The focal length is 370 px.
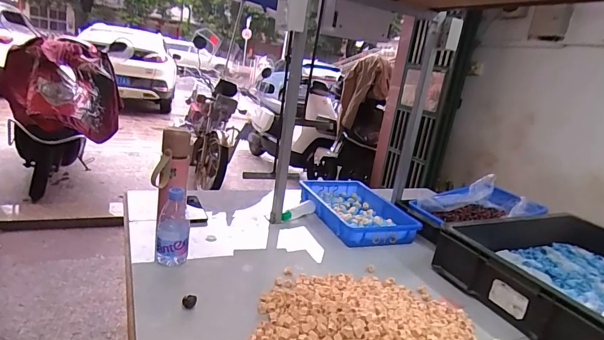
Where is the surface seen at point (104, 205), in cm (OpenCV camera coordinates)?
(-132.5, 23.6, 249.5)

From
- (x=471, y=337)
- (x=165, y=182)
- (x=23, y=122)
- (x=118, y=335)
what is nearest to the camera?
(x=471, y=337)

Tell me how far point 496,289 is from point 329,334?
1.357 ft

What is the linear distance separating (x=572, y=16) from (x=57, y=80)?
2920 mm

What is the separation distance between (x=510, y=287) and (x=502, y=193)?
55.9 cm

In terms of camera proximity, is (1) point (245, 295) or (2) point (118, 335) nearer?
(1) point (245, 295)

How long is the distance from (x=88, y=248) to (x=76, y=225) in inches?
8.69

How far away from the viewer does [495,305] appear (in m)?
0.790

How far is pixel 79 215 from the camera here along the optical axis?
87.19 inches

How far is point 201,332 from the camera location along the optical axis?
61.8 centimetres

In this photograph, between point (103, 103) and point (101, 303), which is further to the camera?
point (103, 103)

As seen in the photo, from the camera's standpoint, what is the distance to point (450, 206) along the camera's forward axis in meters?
1.209

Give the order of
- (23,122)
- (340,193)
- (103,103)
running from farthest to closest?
(103,103) → (23,122) → (340,193)

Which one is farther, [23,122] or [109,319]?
[23,122]

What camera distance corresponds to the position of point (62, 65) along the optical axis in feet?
7.512

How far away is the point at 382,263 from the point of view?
1.023m

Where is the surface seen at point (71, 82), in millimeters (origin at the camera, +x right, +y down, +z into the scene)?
(-1421, -541, 2295)

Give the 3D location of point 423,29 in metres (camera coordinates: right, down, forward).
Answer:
(0.792, -0.917, 2.425)

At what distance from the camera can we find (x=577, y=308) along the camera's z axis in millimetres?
639

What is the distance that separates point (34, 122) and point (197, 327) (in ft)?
6.786

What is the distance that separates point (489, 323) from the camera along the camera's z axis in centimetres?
79.8

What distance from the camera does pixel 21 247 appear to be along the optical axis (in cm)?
189.0

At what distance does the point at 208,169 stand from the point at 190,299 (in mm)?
2130
